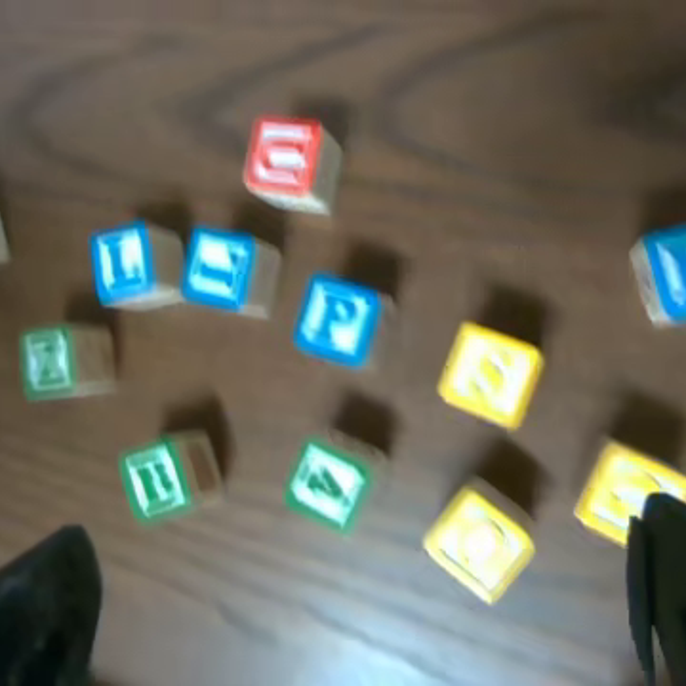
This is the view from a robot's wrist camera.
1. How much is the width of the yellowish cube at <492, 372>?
~3.2 centimetres.
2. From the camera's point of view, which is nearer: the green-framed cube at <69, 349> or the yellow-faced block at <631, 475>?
The yellow-faced block.
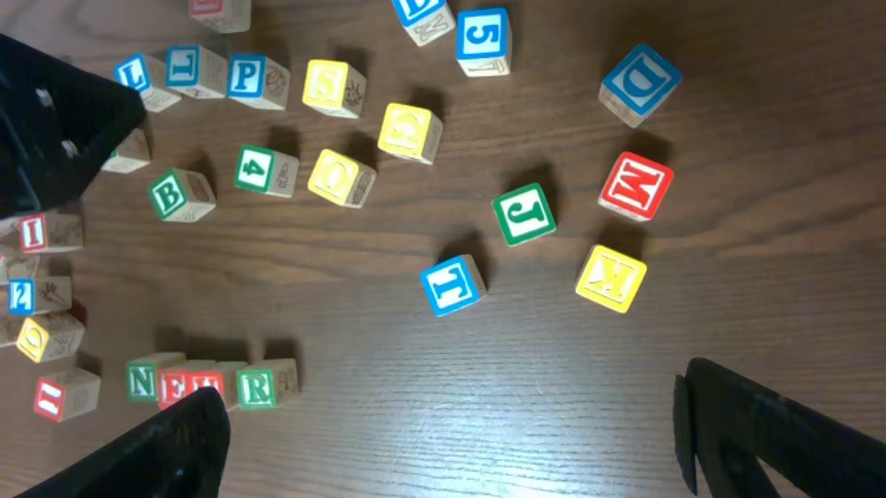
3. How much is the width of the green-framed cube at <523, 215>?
~3.0 centimetres.
